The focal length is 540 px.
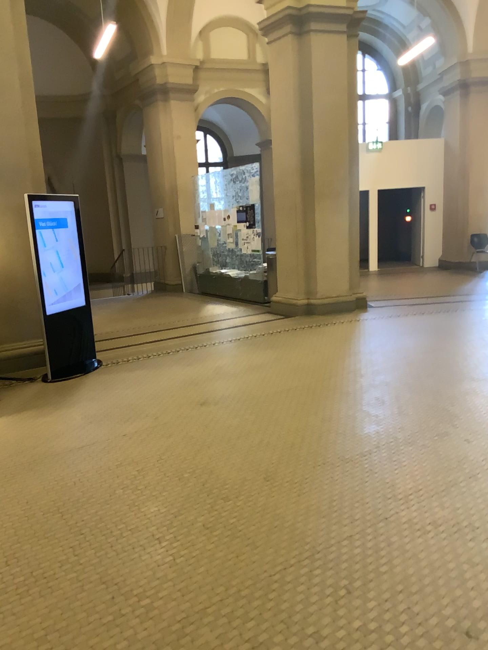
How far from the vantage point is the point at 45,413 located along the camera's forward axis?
436cm

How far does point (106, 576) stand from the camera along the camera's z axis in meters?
2.32

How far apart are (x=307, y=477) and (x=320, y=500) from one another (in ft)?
0.87

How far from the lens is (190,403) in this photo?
443cm

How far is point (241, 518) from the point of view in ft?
8.91

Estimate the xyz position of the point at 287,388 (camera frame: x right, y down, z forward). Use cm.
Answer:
(39, 62, 470)

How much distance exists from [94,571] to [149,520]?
43 cm

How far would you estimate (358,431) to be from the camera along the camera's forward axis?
371 centimetres

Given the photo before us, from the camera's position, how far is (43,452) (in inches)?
143

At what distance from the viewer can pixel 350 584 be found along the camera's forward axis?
2.19 m

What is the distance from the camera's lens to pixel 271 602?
6.96ft

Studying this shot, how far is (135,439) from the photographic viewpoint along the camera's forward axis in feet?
12.4

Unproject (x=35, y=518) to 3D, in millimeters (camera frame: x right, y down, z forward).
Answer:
(-1088, 1051, 2820)

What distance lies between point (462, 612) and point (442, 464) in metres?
1.23

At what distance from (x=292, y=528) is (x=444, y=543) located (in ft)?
2.28

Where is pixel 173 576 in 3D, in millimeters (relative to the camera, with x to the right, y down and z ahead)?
(-300, 1106, 2297)
